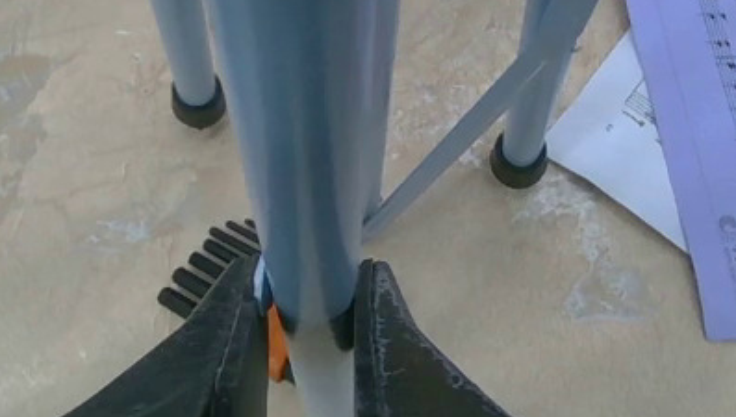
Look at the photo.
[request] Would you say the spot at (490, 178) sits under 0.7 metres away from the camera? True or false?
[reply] True.
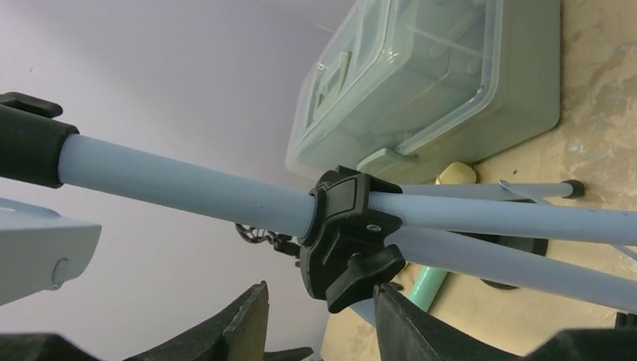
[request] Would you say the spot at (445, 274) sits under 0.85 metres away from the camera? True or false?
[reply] True.
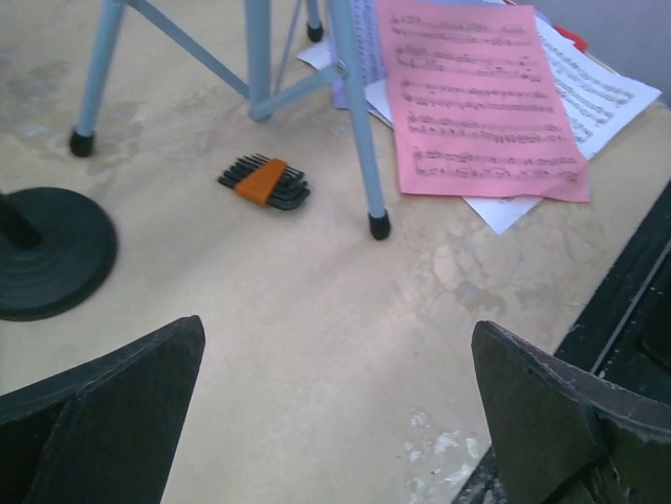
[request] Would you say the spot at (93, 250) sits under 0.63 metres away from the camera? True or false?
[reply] True.
